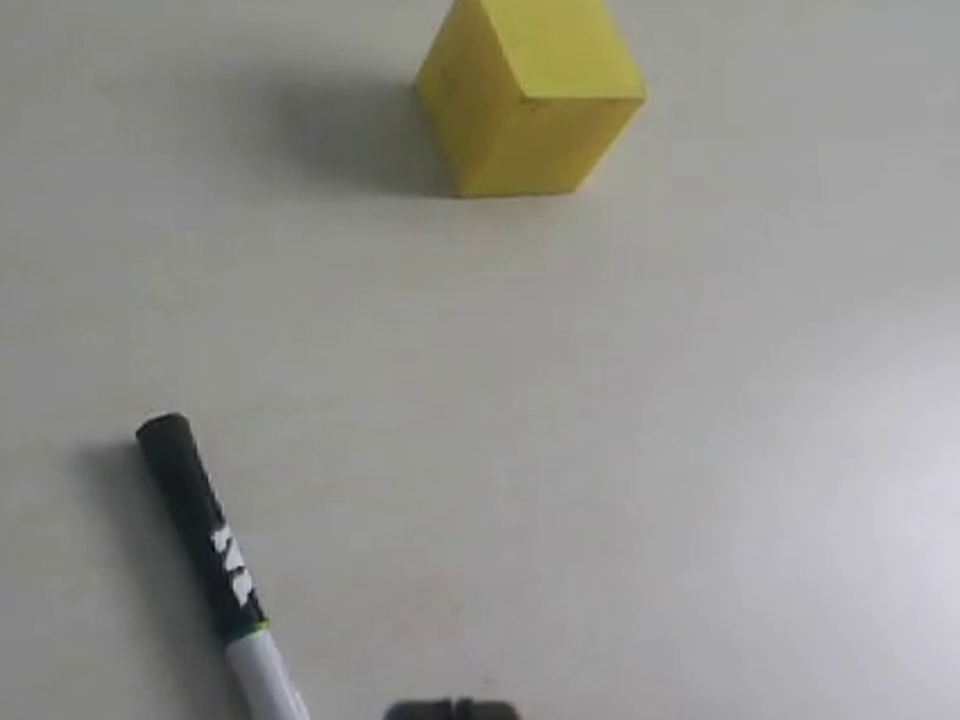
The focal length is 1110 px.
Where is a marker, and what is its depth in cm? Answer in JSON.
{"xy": [234, 623], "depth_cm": 33.4}
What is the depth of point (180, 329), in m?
0.380
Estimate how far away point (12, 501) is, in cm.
33.3
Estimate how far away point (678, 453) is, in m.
0.440
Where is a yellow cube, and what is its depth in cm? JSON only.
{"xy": [526, 93], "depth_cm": 41.5}
